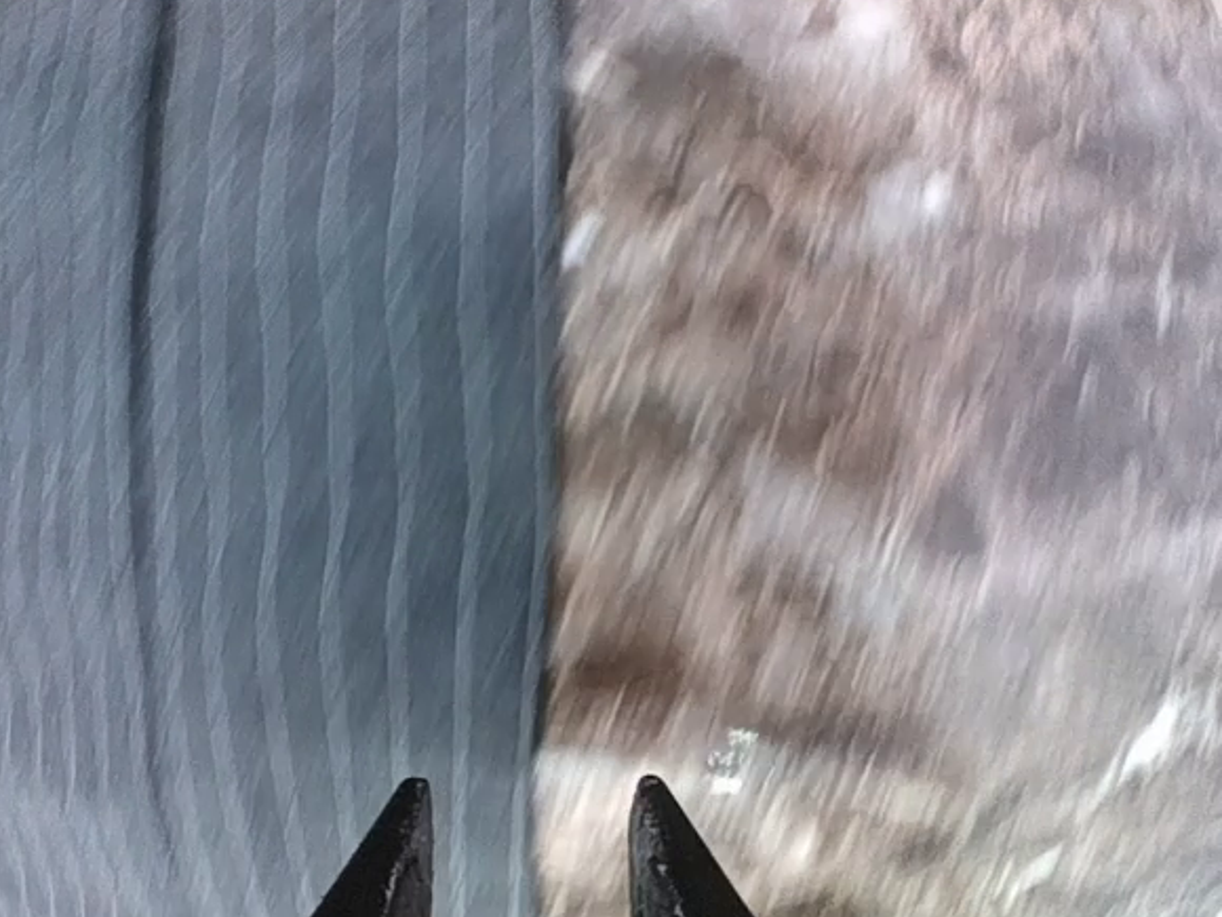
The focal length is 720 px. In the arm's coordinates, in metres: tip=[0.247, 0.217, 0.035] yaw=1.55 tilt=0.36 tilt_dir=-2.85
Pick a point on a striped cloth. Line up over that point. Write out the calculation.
Striped cloth: pixel (218, 207)
Going straight down, the gripper lands at: (549, 723)
Error right in the picture ≈ -0.059 m
Error up in the picture ≈ 0.091 m
Picture right, in the arm's axes = (cos(yaw), sin(yaw)) = (cos(1.55), sin(1.55)) = (0.021, 1.000)
Picture up, in the arm's axes = (-sin(yaw), cos(yaw)) = (-1.000, 0.021)
Move = error right × picture right + error up × picture up = -0.059 × (0.021, 1.000) + 0.091 × (-1.000, 0.021) = (-0.092, -0.057) m
Target = tip + move = (0.247, 0.217) + (-0.092, -0.057) = (0.155, 0.160) m
Length of the move = √((-0.092)² + (-0.057)²) = 0.108 m
Lined up before moving (within 0.02 m)? 0.108 ≥ 0.02, so no
